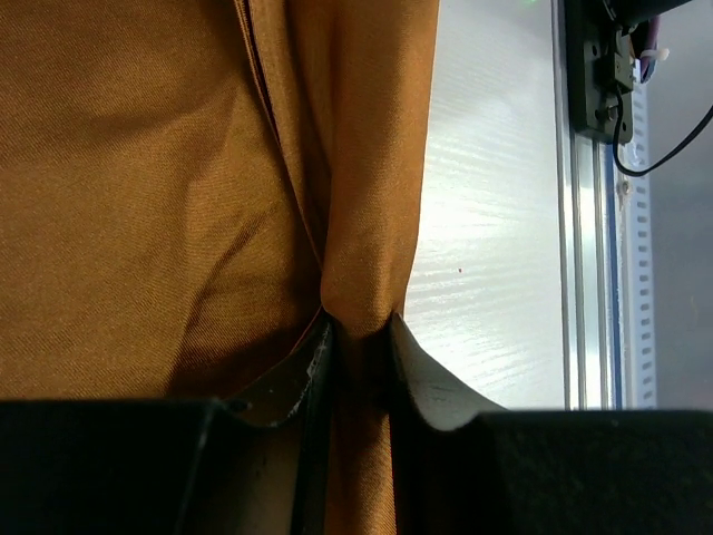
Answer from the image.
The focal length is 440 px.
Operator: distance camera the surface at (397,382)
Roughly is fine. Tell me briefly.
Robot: Approximately 0.09 metres.
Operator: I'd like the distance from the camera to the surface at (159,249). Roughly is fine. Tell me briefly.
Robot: It's about 0.12 metres away.
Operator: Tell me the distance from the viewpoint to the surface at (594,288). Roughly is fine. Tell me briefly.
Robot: It's about 0.28 metres away.
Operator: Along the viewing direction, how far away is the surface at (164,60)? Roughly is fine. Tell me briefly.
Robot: It's roughly 0.12 metres from the lens.
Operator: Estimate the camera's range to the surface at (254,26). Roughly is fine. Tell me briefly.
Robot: It's 0.13 metres away.
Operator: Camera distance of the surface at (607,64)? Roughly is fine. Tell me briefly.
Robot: 0.28 metres or so.
